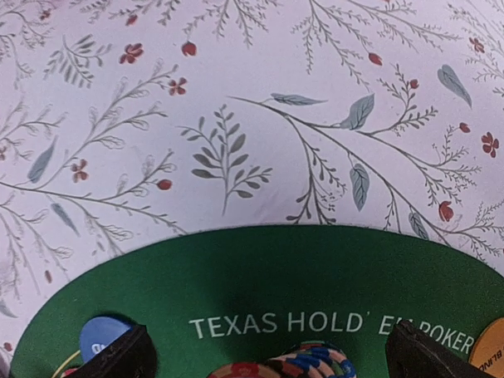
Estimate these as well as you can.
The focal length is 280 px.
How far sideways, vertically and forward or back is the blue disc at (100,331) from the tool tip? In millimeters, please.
Left: 91 mm, down: 31 mm, forward: 19 mm.
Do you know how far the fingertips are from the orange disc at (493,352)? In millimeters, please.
150 mm.
